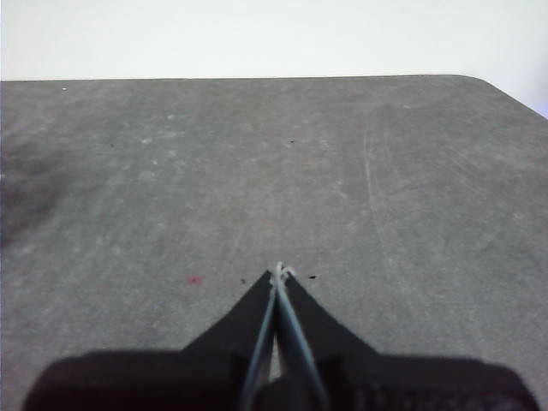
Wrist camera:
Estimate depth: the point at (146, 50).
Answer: The distance between the camera and the point at (146, 50) comes out to 69.5 cm.
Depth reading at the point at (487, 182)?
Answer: The estimated depth of the point at (487, 182) from the camera is 42.2 cm.
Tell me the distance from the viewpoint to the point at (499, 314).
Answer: From the viewpoint of this photo, the point at (499, 314) is 27.2 cm away.
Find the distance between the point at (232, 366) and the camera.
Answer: The depth of the point at (232, 366) is 5.8 cm.
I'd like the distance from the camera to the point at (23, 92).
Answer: From the lens, the point at (23, 92) is about 65.9 cm away.
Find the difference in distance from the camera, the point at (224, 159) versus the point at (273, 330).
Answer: The distance from the camera to the point at (224, 159) minus the distance to the point at (273, 330) comes out to 34.5 cm.
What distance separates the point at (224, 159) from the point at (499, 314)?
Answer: The point at (224, 159) and the point at (499, 314) are 31.8 cm apart.
